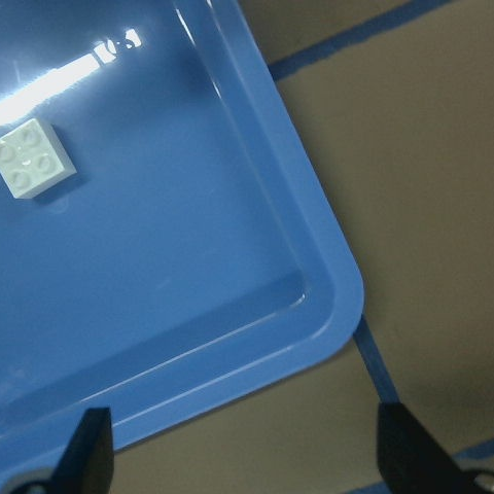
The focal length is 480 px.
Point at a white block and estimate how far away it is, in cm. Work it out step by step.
Pixel: (30, 156)
Opposite edges: (14, 129), (47, 187)
Apparent size = sqrt((47 - 14)^2 + (187 - 129)^2) = 67 px
True size ≈ 3.4 cm
Depth = focal length * true size / apparent size = 480 * 3.4 / 67 = 24.4 cm
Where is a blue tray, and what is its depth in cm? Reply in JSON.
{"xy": [182, 275], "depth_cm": 27.0}
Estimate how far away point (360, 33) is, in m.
0.250
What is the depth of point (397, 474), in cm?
13.1
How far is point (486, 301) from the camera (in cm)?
26.0
